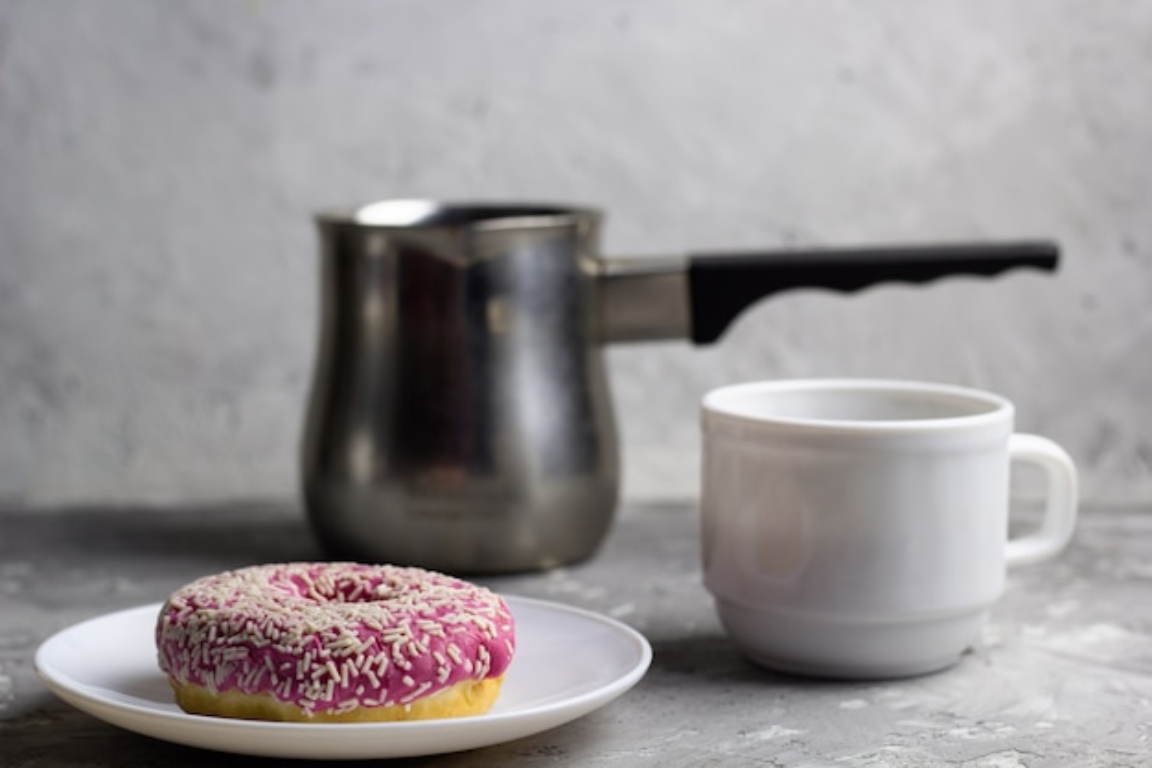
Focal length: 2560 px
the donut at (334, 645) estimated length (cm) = 8.7
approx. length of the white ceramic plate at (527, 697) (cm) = 14.9
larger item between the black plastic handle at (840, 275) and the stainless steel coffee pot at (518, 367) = stainless steel coffee pot
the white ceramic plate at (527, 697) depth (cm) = 65.4
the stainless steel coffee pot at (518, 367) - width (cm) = 11.8
